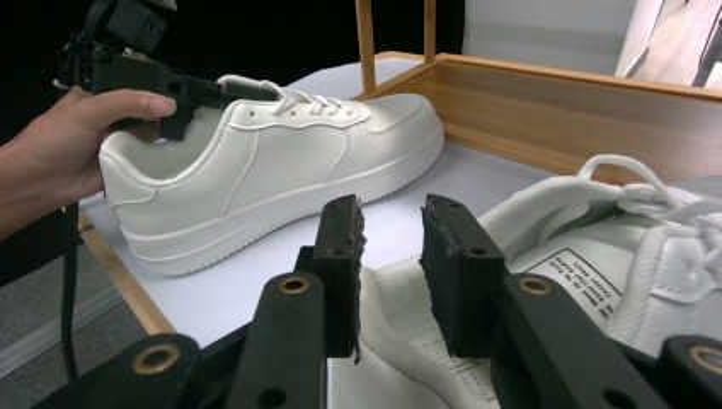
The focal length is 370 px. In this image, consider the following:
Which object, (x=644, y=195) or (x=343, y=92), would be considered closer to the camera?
(x=644, y=195)

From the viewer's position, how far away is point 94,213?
1.184ft

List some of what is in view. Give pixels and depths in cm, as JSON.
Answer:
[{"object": "three-shelf wooden rack", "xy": [578, 109], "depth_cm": 40.3}]

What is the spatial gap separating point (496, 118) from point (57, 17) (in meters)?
1.086

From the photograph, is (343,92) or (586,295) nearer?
(586,295)

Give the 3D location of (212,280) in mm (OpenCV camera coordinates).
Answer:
(-109, 56, 273)

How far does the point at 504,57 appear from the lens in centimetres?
181.8

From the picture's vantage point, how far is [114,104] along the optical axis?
25.7 cm

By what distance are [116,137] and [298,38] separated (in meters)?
1.216

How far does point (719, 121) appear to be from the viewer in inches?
13.81

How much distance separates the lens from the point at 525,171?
33.3 cm

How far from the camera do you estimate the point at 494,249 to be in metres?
0.079

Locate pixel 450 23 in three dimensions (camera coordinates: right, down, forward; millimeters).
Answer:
(430, -865, 1762)

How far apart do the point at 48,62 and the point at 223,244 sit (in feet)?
3.312

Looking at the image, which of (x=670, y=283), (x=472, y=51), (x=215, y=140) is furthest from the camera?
(x=472, y=51)

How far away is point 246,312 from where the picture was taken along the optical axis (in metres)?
0.246

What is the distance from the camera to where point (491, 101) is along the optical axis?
17.37 inches

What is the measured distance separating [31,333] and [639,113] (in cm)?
150.7
